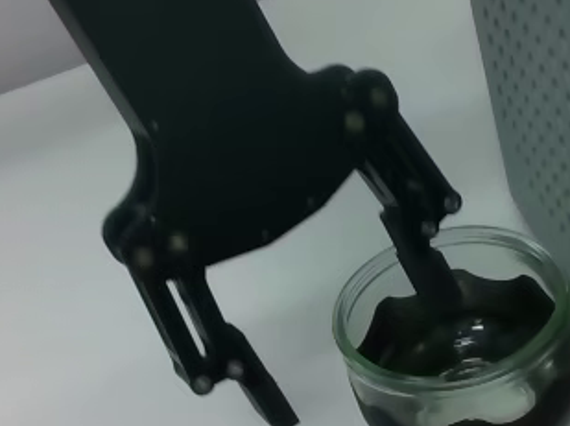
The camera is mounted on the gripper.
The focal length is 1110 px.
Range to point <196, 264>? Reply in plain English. Approximately 0.298 meters.
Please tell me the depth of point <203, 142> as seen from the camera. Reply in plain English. Estimated at 0.285 meters.
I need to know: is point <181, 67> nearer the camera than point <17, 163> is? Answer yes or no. Yes
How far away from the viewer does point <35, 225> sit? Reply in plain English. Around 0.543 meters.
